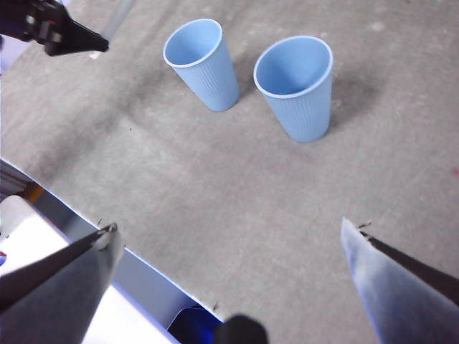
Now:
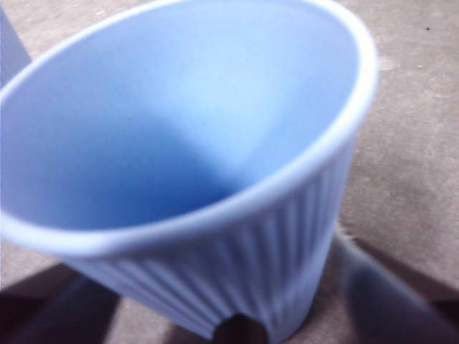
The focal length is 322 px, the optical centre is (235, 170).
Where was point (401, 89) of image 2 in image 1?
[382, 42]
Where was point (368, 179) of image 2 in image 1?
[356, 86]
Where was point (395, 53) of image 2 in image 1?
[385, 18]
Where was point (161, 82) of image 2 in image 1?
[283, 61]
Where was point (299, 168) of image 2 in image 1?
[316, 86]
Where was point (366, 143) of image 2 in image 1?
[359, 71]
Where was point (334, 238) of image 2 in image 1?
[338, 109]
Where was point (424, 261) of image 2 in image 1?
[368, 114]
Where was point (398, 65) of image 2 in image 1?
[384, 27]
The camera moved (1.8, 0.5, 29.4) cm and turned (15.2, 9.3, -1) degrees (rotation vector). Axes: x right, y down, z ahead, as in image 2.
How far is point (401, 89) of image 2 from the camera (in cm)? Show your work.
In image 1: (382, 42)
Lens distortion: small
Corrected for the turn = (382, 42) rotated by (-15.2, -9.3, 1) degrees = (317, 140)
Shift in x = 317 - 401 = -84 px
Pixels from centre = 317 - 235 = 82 px
Depth = (focal length * move right - pixels from centre * move ahead) / shift = (322 * 1.8 - 82 * 29.4) / (-84) = (579.6 - 2410.8) / (-84) = -1831.2 / (-84) = 21.8 cm
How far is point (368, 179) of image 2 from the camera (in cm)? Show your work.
In image 1: (356, 86)
Lens distortion: small
Corrected for the turn = (356, 86) rotated by (-15.2, -9.3, 1) degrees = (297, 177)
Shift in x = 297 - 368 = -71 px
Pixels from centre = 297 - 235 = 62 px
Depth = (focal length * move right - pixels from centre * move ahead) / shift = (322 * 1.8 - 62 * 29.4) / (-71) = (579.6 - 1822.8) / (-71) = -1243.2 / (-71) = 17.5 cm
